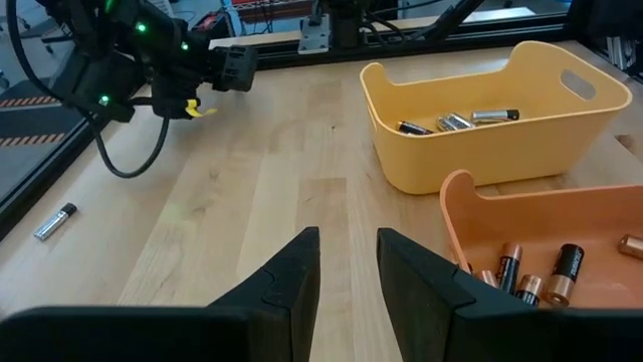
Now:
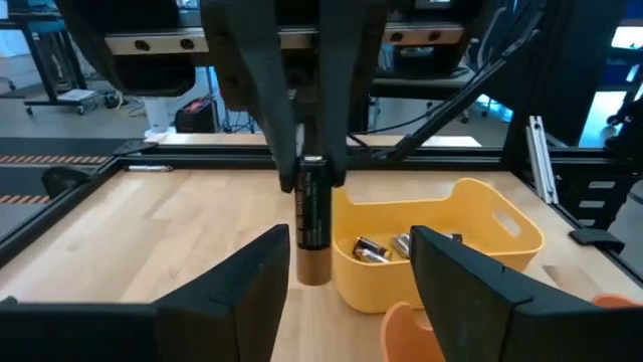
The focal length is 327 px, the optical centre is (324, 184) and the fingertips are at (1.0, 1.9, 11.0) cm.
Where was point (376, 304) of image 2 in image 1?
[426, 183]
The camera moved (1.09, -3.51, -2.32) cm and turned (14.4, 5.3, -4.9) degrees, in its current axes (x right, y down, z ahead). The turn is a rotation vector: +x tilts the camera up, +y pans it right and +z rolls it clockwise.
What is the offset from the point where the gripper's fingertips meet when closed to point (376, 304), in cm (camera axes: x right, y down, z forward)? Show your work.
Match in image 1: (426, 183)
Lens distortion: small
Without the rotation = (426, 183) rotated by (-14.4, -5.3, 4.9) degrees = (393, 274)
Shift in y = 274 − 304 = -30 px
Pixels from centre = 274 − 184 = 90 px
Depth = (focal length × move down − pixels from centre × move ahead) ÷ shift = (327 × (-3.51) − 90 × (-2.32)) ÷ (-30) = (-1147.77 − (-208.8)) ÷ (-30) = -938.97 ÷ (-30) = 31.3 cm
Right of the camera = (x − centre x) × depth ÷ focal length = (376 − 324) × 31.3 ÷ 327 = 5.0 cm
Down from the camera = (y − centre y) × depth ÷ focal length = (304 − 184) × 31.3 ÷ 327 = 11.5 cm
From the fingertips = (right, down, depth) − fingertips = (5.0, 11.5, 31.3) − (1.0, 1.9, 11.0) = (4.0, 9.6, 20.3) cm
Between the fingers? no
